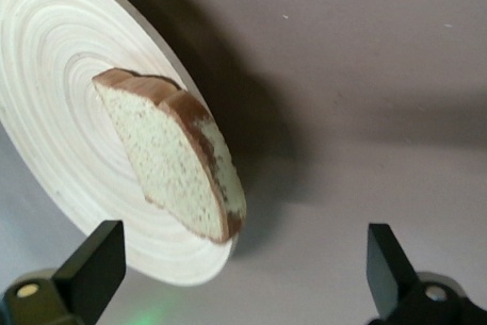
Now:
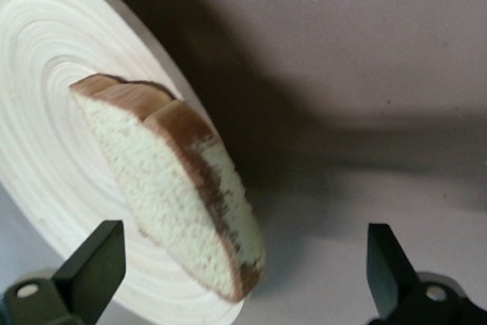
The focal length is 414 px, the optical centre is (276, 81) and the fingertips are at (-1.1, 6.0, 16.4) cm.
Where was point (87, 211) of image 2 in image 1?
[99, 185]
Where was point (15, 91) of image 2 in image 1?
[40, 81]
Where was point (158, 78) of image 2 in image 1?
[167, 73]
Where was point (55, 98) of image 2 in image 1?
[76, 87]
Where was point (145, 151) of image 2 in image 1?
[157, 128]
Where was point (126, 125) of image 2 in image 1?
[142, 108]
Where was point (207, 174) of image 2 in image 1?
[204, 143]
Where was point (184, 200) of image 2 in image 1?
[186, 164]
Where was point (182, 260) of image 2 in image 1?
[182, 217]
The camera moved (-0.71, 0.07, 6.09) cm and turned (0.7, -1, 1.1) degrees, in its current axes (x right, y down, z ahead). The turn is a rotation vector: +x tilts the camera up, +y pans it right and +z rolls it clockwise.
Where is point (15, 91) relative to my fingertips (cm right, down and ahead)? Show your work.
Same point in image 1: (40, 81)
Lens distortion: small
Corrected for the turn = (40, 81) rotated by (-0.7, 1, -1.1) degrees = (50, 90)
Shift in x = 50 - 15 = 35 px
Pixels from centre = 50 - 276 = -226 px
Depth = (focal length * move right - pixels from centre * move ahead) / shift = (414 * (-0.71) - (-226) * 6.09) / 35 = (-293.94 - (-1376.34)) / 35 = 1082.4 / 35 = 30.9 cm
Right of the camera ~ -19.8 cm
Down from the camera ~ 0.7 cm
Offset = (right, down, depth) - fingertips = (-19.8, 0.7, 30.9) - (-1.1, 6.0, 16.4) = (-18.7, -5.3, 14.5) cm
Would the fingertips close on that exact spot? no
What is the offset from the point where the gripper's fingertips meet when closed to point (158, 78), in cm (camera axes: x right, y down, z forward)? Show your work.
Same point in image 1: (167, 73)
Lens distortion: small
Corrected for the turn = (167, 73) rotated by (-0.7, 1, -1.1) degrees = (175, 80)
Shift in x = 175 - 158 = 17 px
Pixels from centre = 175 - 276 = -101 px
Depth = (focal length * move right - pixels from centre * move ahead) / shift = (414 * (-0.71) - (-101) * 6.09) / 17 = (-293.94 - (-615.09)) / 17 = 321.15 / 17 = 18.9 cm
Right of the camera = (x - centre x) * depth / focal length = (158 - 276) * 18.9 / 414 = -5.4 cm
Down from the camera = (y - centre y) * depth / focal length = (78 - 81) * 18.9 / 414 = -0.1 cm
Offset = (right, down, depth) - fingertips = (-5.4, -0.1, 18.9) - (-1.1, 6.0, 16.4) = (-4.3, -6.1, 2.5) cm
Would the fingertips close on that exact spot? no
